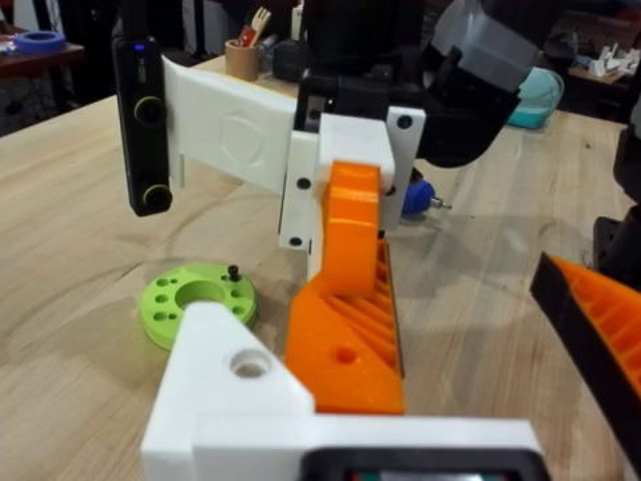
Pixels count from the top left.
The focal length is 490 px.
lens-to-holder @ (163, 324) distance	13.7 in
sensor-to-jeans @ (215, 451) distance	Not visible
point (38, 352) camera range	13.3 in
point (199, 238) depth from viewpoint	18.2 in
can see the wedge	Y
